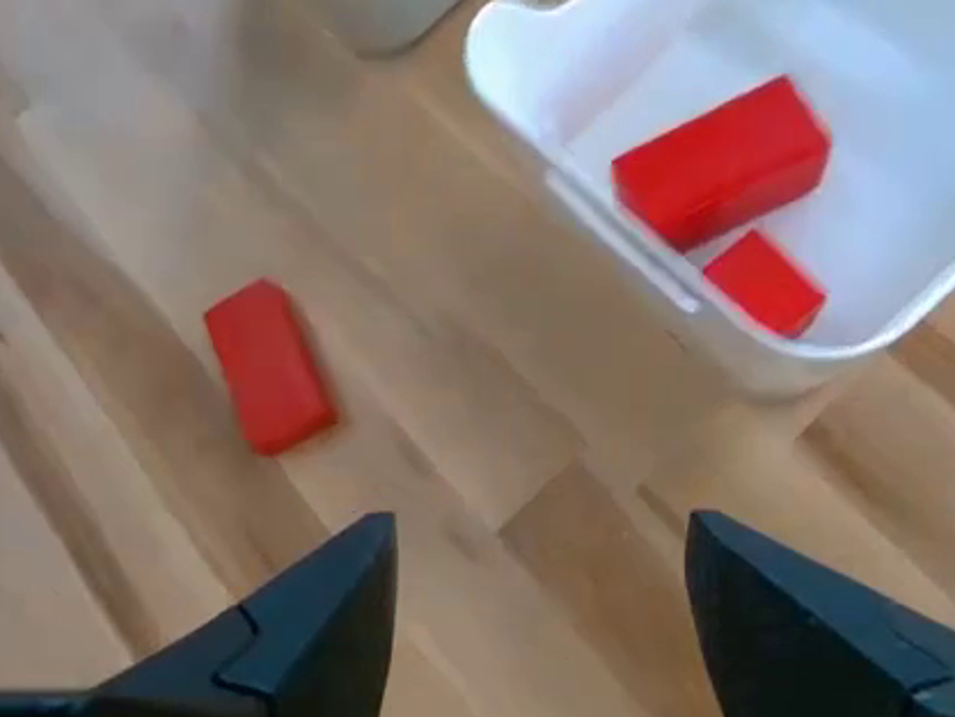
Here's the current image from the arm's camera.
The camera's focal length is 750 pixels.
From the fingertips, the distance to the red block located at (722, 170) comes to 17.1 cm.
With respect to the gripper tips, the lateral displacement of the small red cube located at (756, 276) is 7.4 cm to the right.
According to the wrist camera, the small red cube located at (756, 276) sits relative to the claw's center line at 1.6 cm up.
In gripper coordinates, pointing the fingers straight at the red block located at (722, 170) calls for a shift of 6.6 cm to the right and 4.6 cm up.
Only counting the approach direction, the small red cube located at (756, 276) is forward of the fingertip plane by 13.1 cm.
